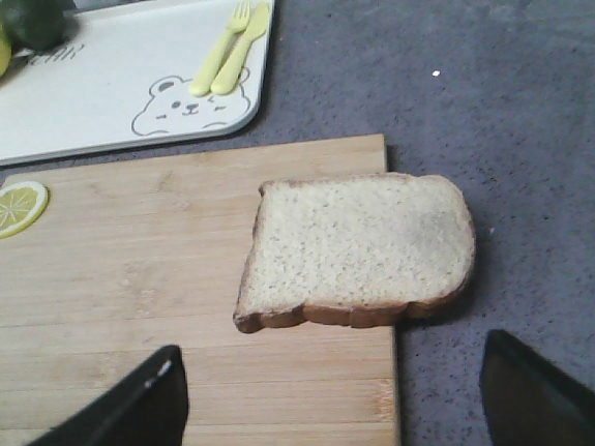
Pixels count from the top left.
Query: Would a ruler show the bread as wider than 20 centimeters?
Result: no
